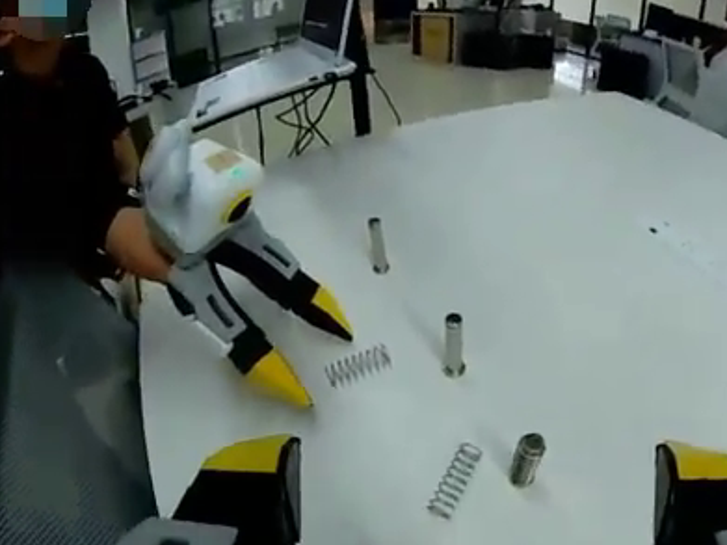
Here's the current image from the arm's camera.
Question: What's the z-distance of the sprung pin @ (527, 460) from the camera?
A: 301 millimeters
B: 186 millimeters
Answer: B: 186 millimeters

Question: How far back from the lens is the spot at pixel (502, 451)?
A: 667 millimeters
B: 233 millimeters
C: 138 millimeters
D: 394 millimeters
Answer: B: 233 millimeters

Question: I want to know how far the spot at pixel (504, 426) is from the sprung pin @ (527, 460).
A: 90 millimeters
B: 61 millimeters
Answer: B: 61 millimeters

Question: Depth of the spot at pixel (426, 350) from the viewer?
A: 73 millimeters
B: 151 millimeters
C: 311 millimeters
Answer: C: 311 millimeters

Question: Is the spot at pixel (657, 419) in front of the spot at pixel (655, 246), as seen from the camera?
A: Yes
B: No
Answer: A: Yes

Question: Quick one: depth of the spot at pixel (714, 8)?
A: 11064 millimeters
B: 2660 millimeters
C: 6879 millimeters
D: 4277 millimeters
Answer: B: 2660 millimeters

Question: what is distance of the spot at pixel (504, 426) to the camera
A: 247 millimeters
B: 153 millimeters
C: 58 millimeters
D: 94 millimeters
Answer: A: 247 millimeters

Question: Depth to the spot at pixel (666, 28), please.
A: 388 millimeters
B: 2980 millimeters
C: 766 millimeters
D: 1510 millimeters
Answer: B: 2980 millimeters

